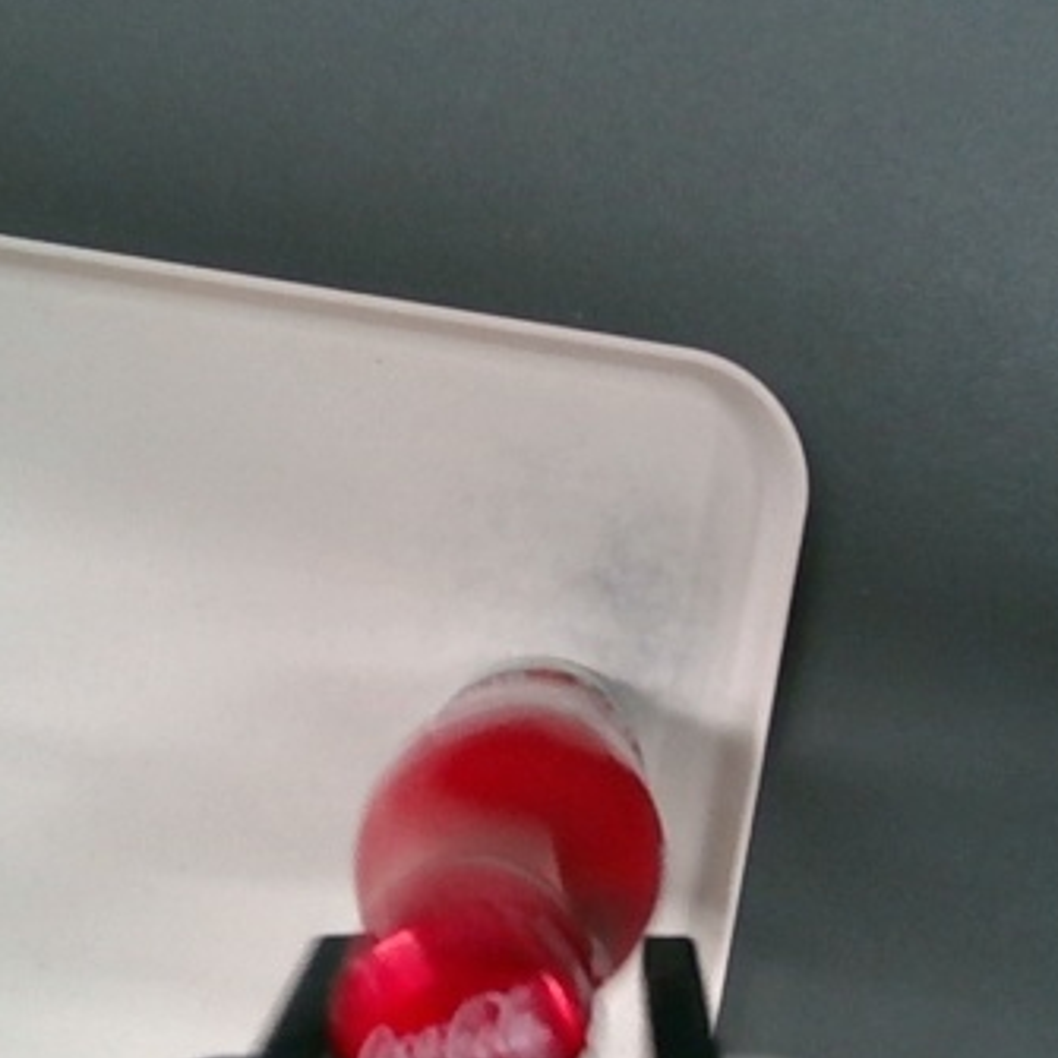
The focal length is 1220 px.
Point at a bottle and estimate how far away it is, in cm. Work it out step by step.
Pixel: (510, 829)
Endpoints: (357, 839), (615, 965)
Size in the image = √((615 − 357)² + (965 − 839)²) = 287 px
Real size ≈ 4.2 cm
Depth = focal length × real size ÷ size in the image = 1220 × 4.2 ÷ 287 = 17.9 cm
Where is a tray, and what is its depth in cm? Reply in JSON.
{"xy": [4, 592], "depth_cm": 30.7}
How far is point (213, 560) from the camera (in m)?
0.307
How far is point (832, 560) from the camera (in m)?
0.309
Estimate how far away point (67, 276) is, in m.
0.306
